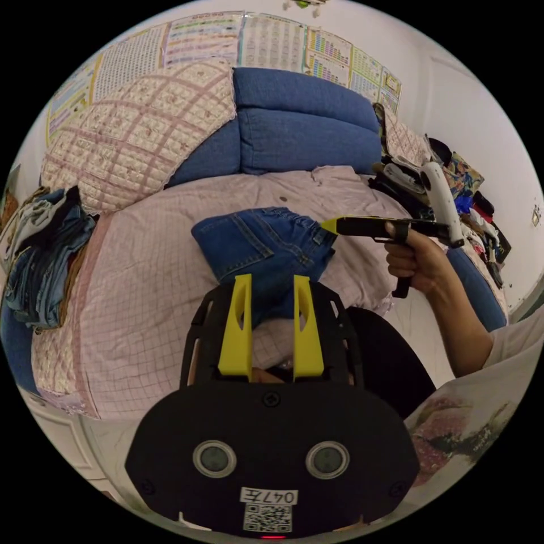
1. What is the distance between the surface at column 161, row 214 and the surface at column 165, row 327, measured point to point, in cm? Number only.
57.6
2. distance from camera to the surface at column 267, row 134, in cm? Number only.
76.5
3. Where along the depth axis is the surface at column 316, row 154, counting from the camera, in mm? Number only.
940
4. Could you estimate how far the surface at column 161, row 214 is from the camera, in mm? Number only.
613
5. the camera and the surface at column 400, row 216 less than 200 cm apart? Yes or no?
yes
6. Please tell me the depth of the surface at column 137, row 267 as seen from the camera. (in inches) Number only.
17.0
